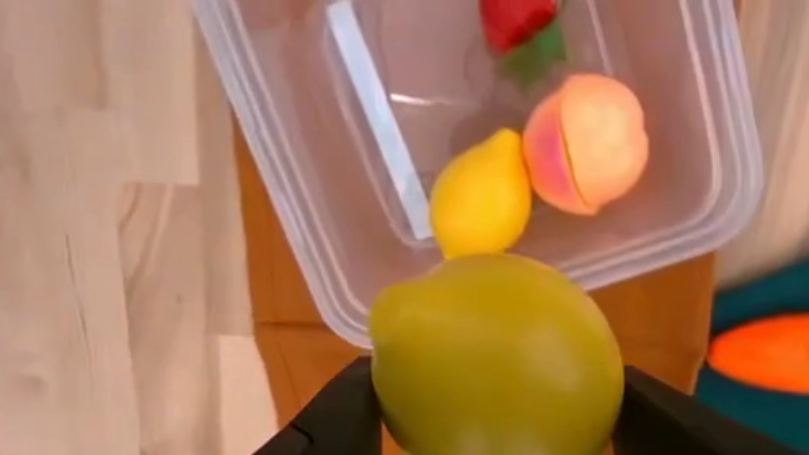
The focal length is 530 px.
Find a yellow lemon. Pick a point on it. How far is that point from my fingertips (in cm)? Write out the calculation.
Where the fingertips would meet: at (498, 388), depth ~ 10.9 cm
Yellow lemon: at (498, 374), depth ~ 8.1 cm
Forward = object depth - fingertip depth = 8.1 - 10.9 = -2.8 cm
Right of the fingertips ~ -0.3 cm
Down from the fingertips ~ -0.7 cm
Straight-line distance = sqrt(forward**2 + right**2 + down**2) = sqrt((-2.8)**2 + (-0.3)**2 + (-0.7)**2) = 2.9 cm
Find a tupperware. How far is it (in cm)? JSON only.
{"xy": [697, 206], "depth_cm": 20.3}
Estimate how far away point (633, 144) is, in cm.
20.3
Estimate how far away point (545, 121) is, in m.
0.21
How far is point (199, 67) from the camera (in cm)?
25.1
